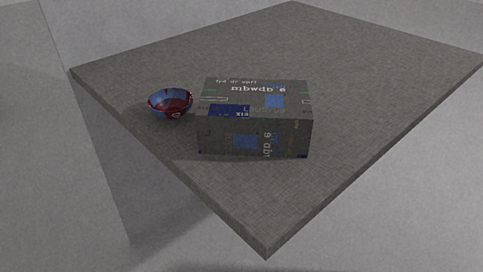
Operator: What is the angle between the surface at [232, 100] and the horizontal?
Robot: 0°.
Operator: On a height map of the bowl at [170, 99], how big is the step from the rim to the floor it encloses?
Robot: 3.3 centimeters.
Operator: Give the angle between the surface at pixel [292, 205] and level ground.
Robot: 0°.
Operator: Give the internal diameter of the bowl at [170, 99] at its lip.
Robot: 8.8 centimeters.
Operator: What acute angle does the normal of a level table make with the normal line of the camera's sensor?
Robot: 51°.
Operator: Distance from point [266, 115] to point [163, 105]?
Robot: 26.5 centimeters.
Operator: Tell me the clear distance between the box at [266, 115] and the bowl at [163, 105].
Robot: 3.0 centimeters.
